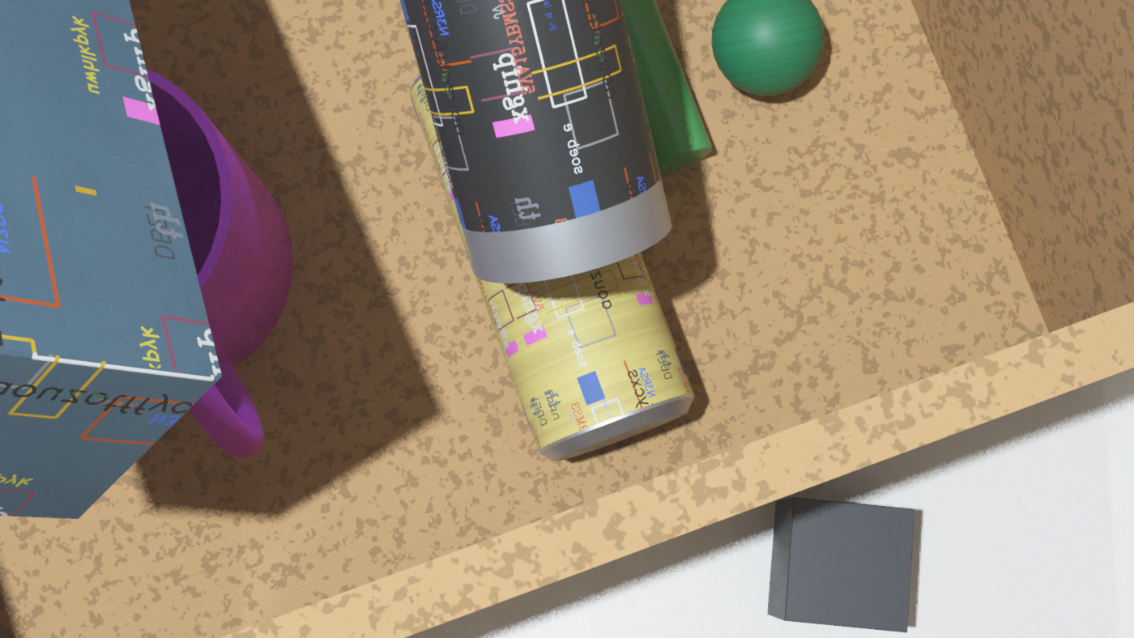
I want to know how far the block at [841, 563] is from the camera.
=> Approximately 459 millimetres.
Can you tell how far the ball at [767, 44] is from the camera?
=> Approximately 482 millimetres.
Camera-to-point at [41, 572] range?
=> Approximately 491 millimetres.
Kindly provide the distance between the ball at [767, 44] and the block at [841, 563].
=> Approximately 169 millimetres.
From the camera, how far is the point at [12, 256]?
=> Approximately 300 millimetres.
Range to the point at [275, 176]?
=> Approximately 511 millimetres.
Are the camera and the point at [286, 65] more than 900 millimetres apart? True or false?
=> False.
